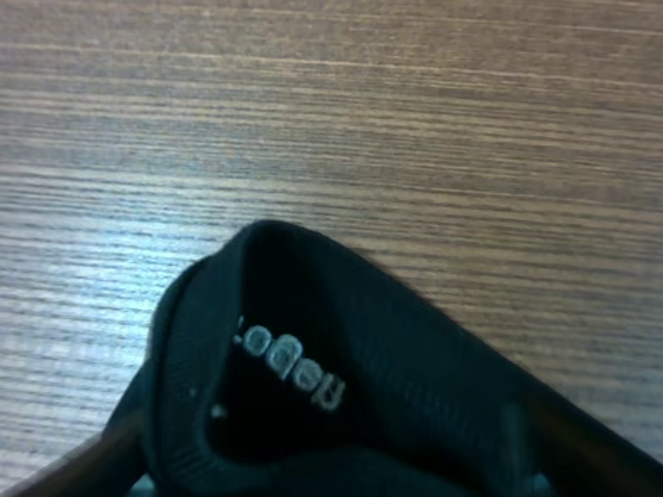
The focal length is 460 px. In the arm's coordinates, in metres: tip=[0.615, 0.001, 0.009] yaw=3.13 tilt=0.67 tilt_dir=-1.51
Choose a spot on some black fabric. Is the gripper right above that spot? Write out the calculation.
Black fabric: pixel (431, 436)
Going straight down, the gripper lands at: (346, 411)
Offset right in the image ≈ 0.018 m
Offset up in the image ≈ -0.004 m
Image right, in the arm's axes = (cos(yaw), sin(yaw)) = (cos(3.13), sin(3.13)) = (-1.000, 0.012)
Image up, in the arm's axes = (-sin(yaw), cos(yaw)) = (-0.012, -1.000)
Move = offset right × image right + offset up × image up = 0.018 × (-1.000, 0.012) + (-0.004) × (-0.012, -1.000) = (-0.018, 0.004) m
Target = tip + move = (0.615, 0.001) + (-0.018, 0.004) = (0.597, 0.005) m
Length of the move = √((-0.018)² + 0.004²) = 0.018 m
Lined up (within 0.02 m)? 0.018 < 0.02, so yes
